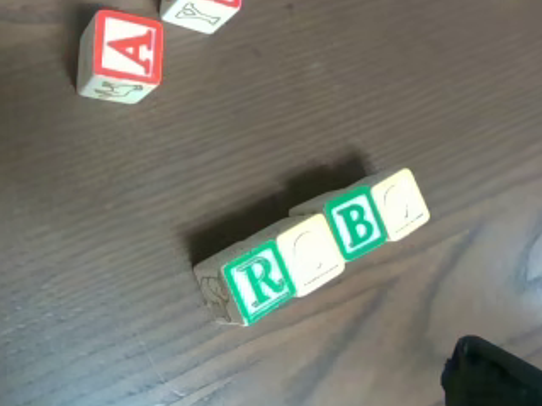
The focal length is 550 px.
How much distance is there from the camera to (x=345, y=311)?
30.6 cm

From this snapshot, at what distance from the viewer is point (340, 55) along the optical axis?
32.7 centimetres

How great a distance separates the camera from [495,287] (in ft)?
1.21

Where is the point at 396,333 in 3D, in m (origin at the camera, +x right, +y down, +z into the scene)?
(0.067, 0.071, 0.323)

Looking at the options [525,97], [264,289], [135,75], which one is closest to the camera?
[135,75]

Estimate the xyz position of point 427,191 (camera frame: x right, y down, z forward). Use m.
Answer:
(0.091, -0.008, 0.350)

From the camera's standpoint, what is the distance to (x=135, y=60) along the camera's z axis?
0.738 feet

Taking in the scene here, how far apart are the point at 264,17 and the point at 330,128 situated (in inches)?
2.80

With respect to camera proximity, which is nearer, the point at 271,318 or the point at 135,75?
the point at 135,75

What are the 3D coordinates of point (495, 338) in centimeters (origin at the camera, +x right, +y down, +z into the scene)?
(13.2, 8.1, 36.4)

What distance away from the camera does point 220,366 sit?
0.26 meters

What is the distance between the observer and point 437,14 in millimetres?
376

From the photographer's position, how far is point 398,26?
0.35 m

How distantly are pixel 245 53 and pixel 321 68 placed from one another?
0.162 ft

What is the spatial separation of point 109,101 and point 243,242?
91 millimetres

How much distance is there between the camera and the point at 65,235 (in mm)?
230

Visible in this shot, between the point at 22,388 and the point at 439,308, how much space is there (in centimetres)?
23.4

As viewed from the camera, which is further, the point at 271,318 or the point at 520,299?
the point at 520,299

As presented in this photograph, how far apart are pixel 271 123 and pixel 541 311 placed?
0.735 feet

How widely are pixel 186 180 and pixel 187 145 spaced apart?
18 millimetres

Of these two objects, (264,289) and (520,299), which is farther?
(520,299)

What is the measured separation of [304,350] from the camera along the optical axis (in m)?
0.29

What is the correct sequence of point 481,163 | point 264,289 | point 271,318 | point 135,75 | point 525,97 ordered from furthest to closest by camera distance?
1. point 525,97
2. point 481,163
3. point 271,318
4. point 264,289
5. point 135,75
